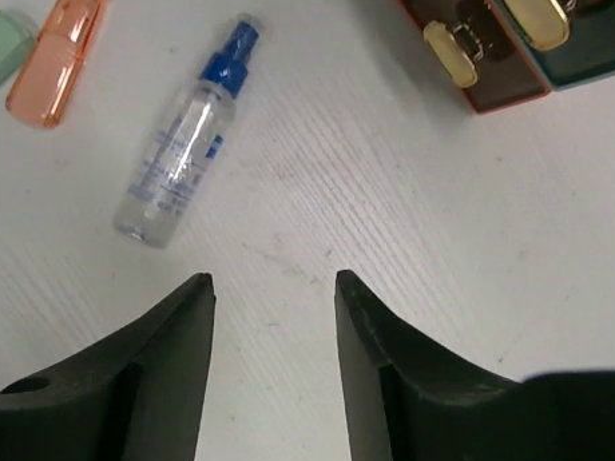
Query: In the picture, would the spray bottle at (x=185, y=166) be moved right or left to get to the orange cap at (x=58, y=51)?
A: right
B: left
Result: B
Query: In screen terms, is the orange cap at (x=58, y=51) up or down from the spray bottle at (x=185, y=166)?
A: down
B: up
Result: B
